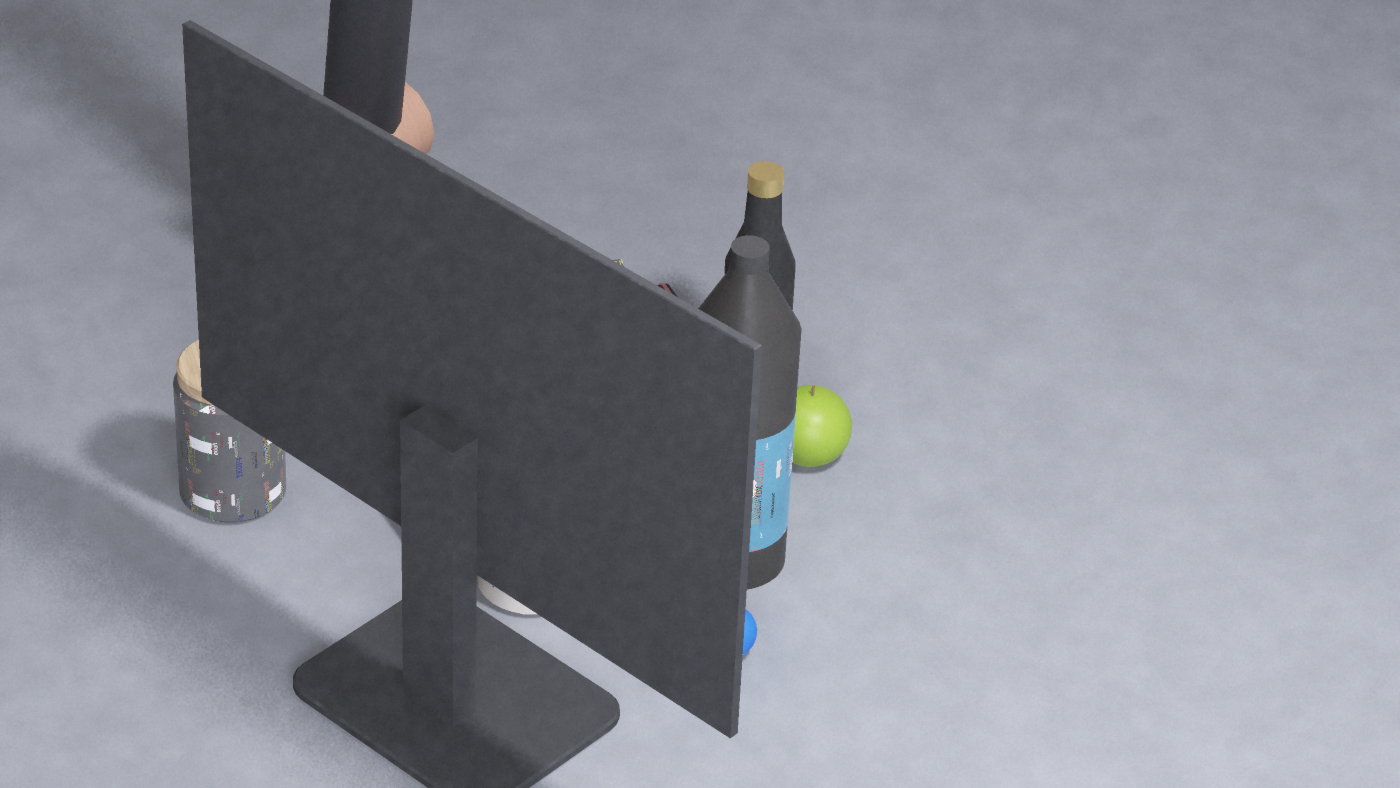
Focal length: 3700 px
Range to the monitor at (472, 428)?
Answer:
8.8 feet
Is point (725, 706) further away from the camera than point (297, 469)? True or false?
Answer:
False
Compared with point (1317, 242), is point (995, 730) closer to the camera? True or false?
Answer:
True
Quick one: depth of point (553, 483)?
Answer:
8.7 feet
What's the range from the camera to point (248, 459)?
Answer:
9.8 feet
